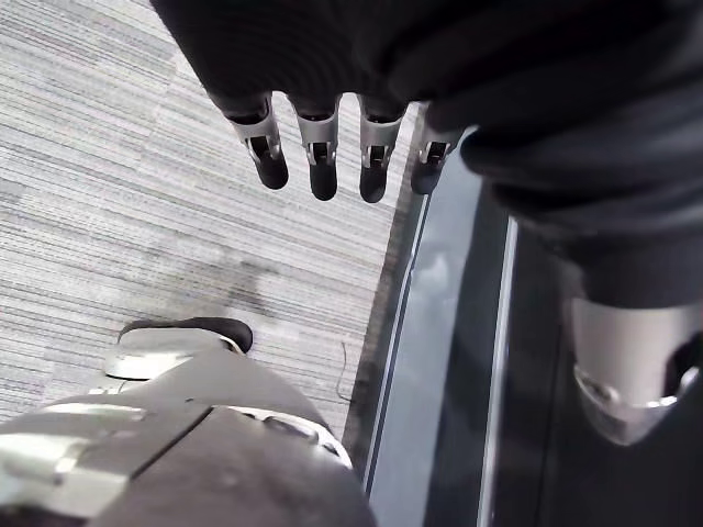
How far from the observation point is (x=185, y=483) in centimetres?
8.6

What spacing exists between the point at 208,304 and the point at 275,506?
0.498m

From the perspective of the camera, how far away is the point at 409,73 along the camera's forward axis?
2.50 inches

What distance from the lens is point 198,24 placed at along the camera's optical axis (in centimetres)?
6.6

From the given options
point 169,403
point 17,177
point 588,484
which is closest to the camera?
point 169,403

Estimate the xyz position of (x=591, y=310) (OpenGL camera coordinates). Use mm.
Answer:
(52, -8, -76)

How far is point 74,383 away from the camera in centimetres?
46.7

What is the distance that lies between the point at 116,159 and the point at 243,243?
0.219m

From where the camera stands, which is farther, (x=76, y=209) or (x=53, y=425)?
(x=76, y=209)

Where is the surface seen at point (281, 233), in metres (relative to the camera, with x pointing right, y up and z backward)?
(-0.140, 0.071, -0.585)

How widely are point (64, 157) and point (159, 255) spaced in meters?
0.190

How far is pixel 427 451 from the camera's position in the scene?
49.3 centimetres

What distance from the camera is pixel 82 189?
0.492 meters

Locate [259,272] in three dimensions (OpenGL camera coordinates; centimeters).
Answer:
(-17.3, 0.1, -56.6)

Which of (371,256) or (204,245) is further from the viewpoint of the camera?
(371,256)

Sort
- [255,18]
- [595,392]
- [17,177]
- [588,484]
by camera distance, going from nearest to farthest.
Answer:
1. [255,18]
2. [595,392]
3. [17,177]
4. [588,484]

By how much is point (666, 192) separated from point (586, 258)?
0.018 m

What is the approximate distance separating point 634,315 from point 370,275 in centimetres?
56.3

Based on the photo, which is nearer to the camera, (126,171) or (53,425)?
(53,425)

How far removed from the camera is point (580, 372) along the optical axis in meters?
0.090

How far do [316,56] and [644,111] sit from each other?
0.060m

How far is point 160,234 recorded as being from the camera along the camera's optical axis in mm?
521

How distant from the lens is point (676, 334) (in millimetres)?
71
